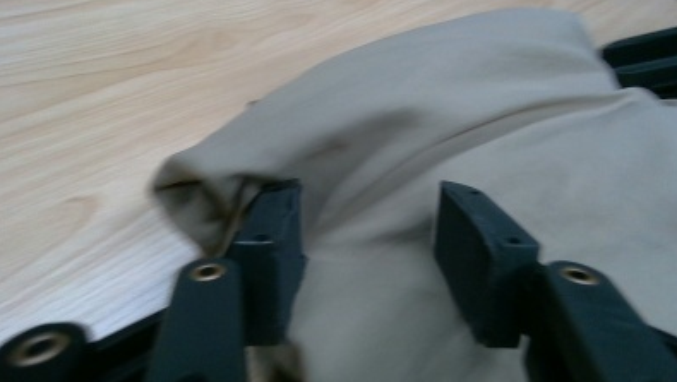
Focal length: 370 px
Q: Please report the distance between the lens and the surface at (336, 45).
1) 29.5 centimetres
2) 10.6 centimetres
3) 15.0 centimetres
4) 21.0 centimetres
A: 4
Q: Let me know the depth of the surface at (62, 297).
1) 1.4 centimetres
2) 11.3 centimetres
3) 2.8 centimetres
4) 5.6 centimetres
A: 2
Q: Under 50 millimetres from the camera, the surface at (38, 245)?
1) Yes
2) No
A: 2
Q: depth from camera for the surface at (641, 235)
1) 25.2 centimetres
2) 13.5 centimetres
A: 2
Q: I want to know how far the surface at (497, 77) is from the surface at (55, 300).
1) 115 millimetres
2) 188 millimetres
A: 2
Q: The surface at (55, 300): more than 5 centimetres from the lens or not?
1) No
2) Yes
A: 2
